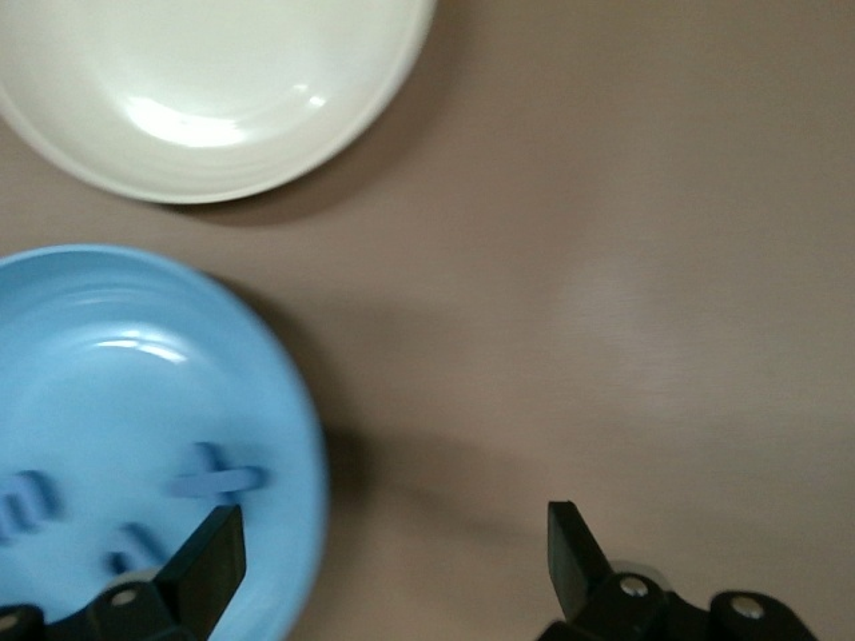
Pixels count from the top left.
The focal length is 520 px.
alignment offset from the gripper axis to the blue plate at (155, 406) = left 4.3 inches, up 0.6 inches
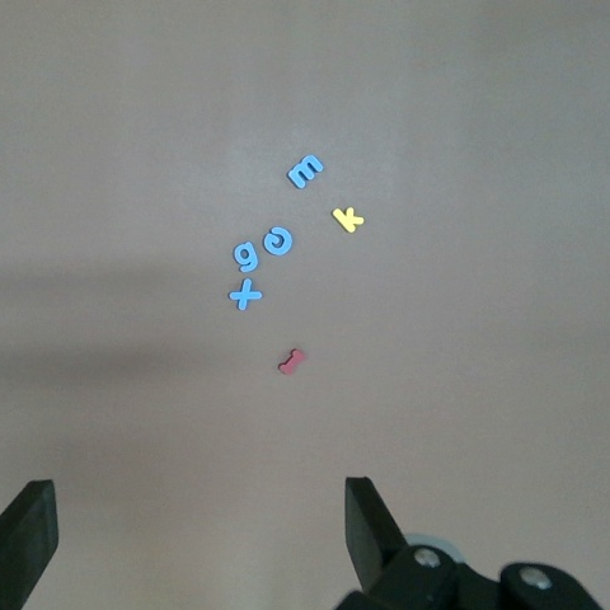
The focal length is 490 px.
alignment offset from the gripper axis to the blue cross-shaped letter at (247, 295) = right 1.2 inches, up 1.0 inches
